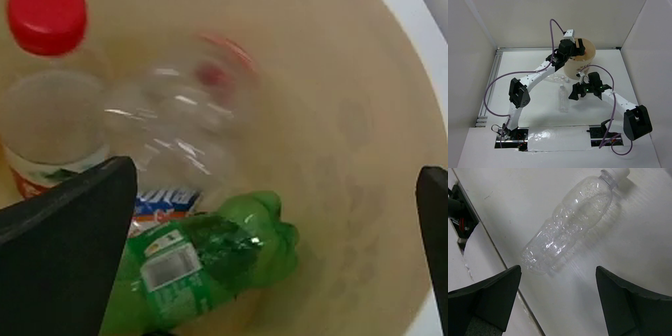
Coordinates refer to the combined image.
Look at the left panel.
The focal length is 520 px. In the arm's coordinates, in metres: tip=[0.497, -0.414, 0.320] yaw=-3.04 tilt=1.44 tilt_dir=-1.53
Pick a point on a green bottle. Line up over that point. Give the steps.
Green bottle: at (201, 254)
Spot straight below the gripper: (152, 291)
Offset right in the picture ≈ 0.025 m
Offset up in the picture ≈ 0.024 m
Picture right, in the arm's axes = (cos(yaw), sin(yaw)) = (cos(-3.04), sin(-3.04)) = (-0.995, -0.101)
Picture up, in the arm's axes = (-sin(yaw), cos(yaw)) = (0.101, -0.995)
Move = offset right * picture right + offset up * picture up = 0.025 * (-0.995, -0.101) + 0.024 * (0.101, -0.995) = (-0.022, -0.026) m
New position = tip + move = (0.497, -0.414) + (-0.022, -0.026) = (0.475, -0.440) m
Distance to move = sqrt((-0.022)^2 + (-0.026)^2) = 0.034 m
Lined up already (within 0.02 m)? 0.034 >= 0.02, so no
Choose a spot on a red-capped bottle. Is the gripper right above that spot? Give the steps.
Red-capped bottle: at (46, 103)
Spot straight below the gripper: (152, 291)
Offset right in the picture ≈ -0.073 m
Offset up in the picture ≈ 0.072 m
Picture right, in the arm's axes = (cos(yaw), sin(yaw)) = (cos(-3.04), sin(-3.04)) = (-0.995, -0.101)
Picture up, in the arm's axes = (-sin(yaw), cos(yaw)) = (0.101, -0.995)
Move = offset right * picture right + offset up * picture up = -0.073 * (-0.995, -0.101) + 0.072 * (0.101, -0.995) = (0.080, -0.064) m
New position = tip + move = (0.497, -0.414) + (0.080, -0.064) = (0.577, -0.478) m
Distance to move = sqrt(0.080^2 + (-0.064)^2) = 0.102 m
Lined up (within 0.02 m)? 0.102 >= 0.02, so no
